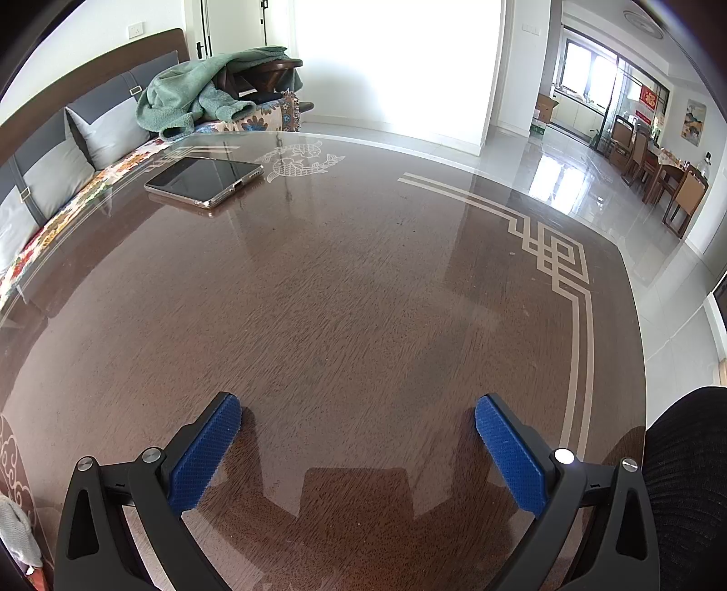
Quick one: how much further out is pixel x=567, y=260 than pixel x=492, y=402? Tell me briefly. 3.0 inches more distance.
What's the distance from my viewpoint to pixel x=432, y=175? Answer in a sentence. That's 9.5 inches.
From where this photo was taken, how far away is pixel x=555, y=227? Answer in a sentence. It's about 7.9 inches away.
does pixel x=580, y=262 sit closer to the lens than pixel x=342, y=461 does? no
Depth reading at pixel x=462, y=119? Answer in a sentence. I'd say 54.9 inches.
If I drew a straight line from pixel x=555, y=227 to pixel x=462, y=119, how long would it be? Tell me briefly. About 69.5 inches, straight-line.
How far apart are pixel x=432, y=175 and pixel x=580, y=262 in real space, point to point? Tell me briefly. About 6.2 inches.
